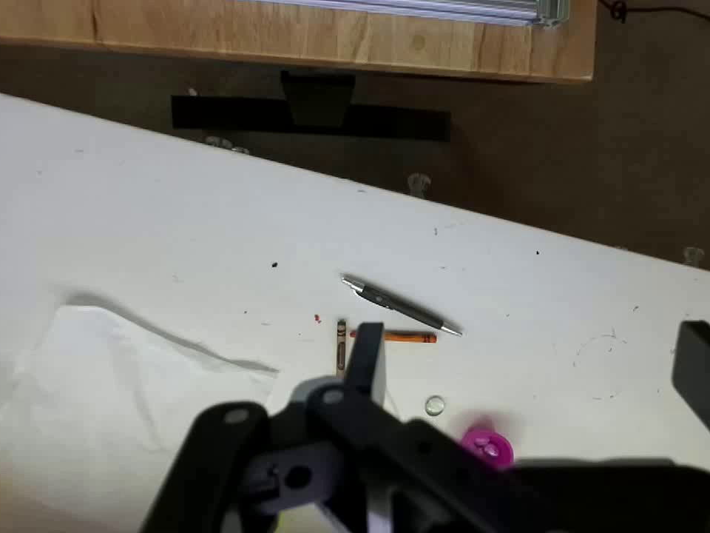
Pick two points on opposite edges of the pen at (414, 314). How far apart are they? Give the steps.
Real size ~ 13.6 cm
Edge pixels: (341, 279), (459, 335)
Size in the image = sqrt((459 - 341)**2 + (335 - 279)**2) = 131 px
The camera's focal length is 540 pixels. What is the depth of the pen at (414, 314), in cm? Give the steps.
Depth = focal length * real size / size in the image = 540 * 13.6 / 131 = 56.1 cm
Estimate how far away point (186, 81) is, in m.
1.31
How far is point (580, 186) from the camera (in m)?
1.43
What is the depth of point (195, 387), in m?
0.53
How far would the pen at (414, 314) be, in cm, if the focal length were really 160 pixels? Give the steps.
Depth = focal length * real size / size in the image = 160 * 13.6 / 131 = 16.6 cm
